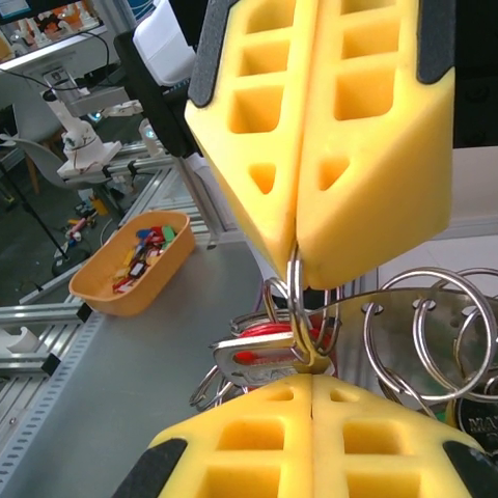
| the orange bin at (92,282) len | 9.8 inches |
| distance from camera to the orange bin at (92,282) | 30.8 inches |
